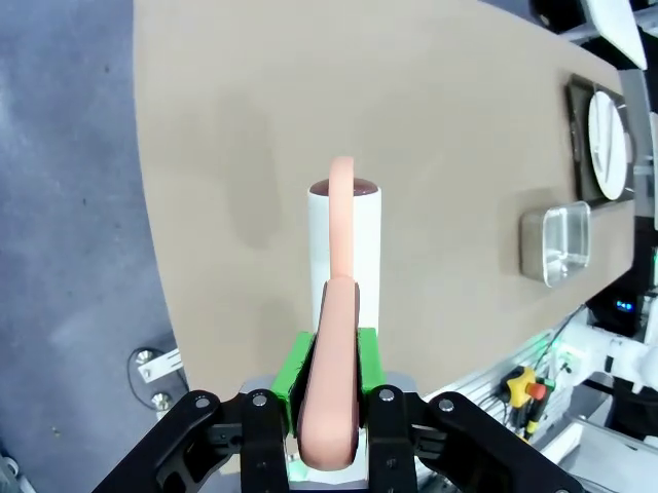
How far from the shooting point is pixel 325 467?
3.92 inches

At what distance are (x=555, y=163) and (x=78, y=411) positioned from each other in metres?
1.529

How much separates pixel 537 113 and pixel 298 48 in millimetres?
446

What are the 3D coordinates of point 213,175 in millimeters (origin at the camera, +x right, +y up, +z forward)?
(-110, 74, 341)

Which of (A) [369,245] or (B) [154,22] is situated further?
(B) [154,22]

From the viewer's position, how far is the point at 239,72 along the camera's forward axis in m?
0.338

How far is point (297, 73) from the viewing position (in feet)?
1.198

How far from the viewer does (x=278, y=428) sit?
3.65 inches

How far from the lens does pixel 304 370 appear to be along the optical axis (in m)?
0.129

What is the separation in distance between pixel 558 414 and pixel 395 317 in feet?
3.390

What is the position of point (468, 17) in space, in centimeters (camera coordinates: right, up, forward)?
(21.6, 36.1, 46.7)

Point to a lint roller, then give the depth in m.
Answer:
[344, 235], 0.177 m

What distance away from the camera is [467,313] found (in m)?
0.513

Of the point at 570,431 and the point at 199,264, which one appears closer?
the point at 199,264

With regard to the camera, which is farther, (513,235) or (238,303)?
(513,235)

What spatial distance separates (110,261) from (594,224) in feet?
4.352

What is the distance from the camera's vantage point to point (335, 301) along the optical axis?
0.160 meters

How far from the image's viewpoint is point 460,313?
506 millimetres
